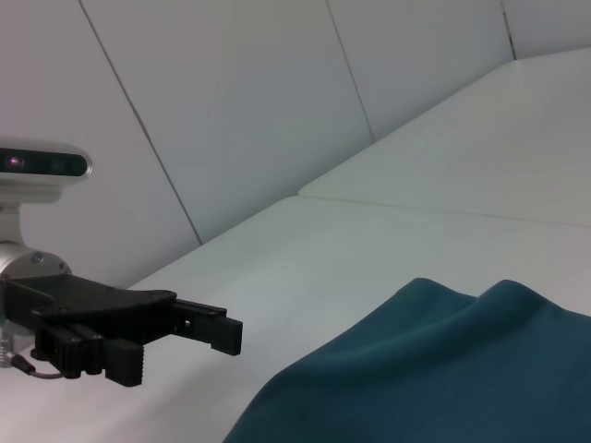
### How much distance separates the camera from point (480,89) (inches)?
Approximately 42.4 in.

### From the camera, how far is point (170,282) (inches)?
I'd say 31.5 in.

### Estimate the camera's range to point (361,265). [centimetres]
Its depth is about 61.0 cm.

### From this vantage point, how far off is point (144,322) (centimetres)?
Approximately 38.3 cm.

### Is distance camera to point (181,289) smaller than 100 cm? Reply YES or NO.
YES.

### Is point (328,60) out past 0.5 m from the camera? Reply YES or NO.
YES.

